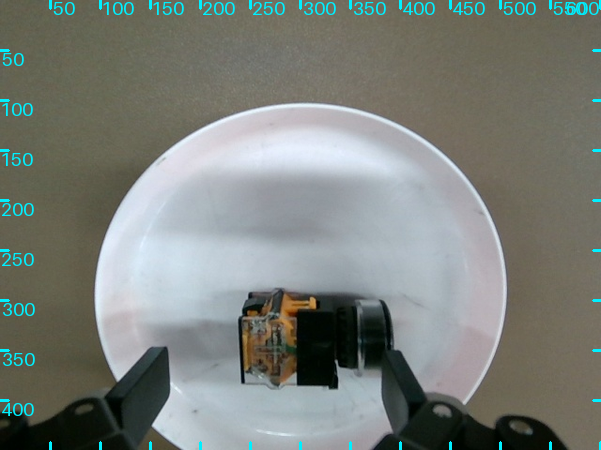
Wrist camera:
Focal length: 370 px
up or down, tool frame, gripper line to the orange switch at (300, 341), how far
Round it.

up: 0.01m

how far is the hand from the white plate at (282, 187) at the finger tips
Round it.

0.08m

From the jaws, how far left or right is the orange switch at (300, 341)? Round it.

right: 0.01m

